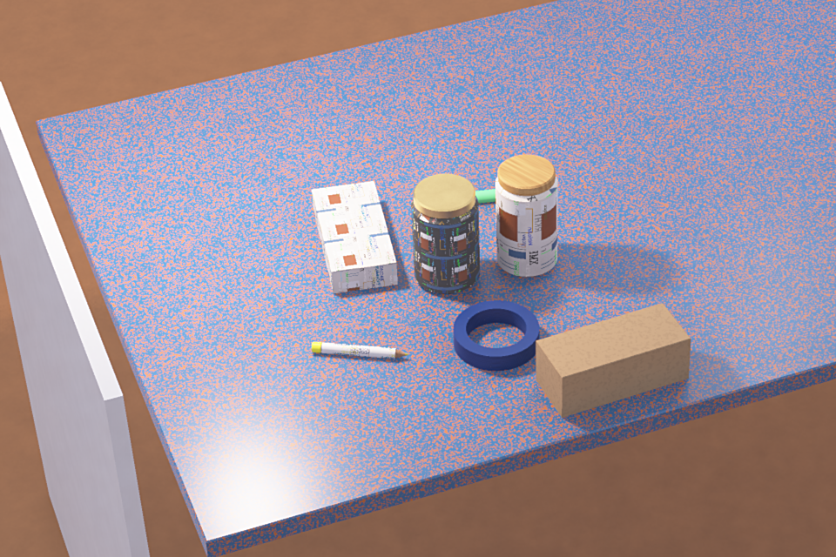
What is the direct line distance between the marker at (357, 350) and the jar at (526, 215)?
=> 0.9 feet
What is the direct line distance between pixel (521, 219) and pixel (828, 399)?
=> 3.8 feet
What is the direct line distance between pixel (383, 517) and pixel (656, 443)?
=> 1.6 feet
